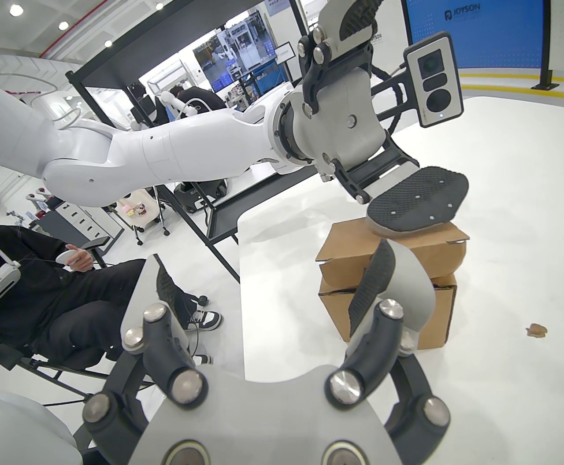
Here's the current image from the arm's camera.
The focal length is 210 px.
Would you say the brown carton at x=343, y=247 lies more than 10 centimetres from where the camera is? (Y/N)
Y
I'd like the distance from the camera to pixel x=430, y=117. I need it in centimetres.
17.7 centimetres
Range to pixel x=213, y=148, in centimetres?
26.2 centimetres
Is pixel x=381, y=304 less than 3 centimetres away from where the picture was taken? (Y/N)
N
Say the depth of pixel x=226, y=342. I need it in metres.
1.012 metres
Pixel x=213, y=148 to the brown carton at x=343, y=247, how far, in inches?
8.1 inches
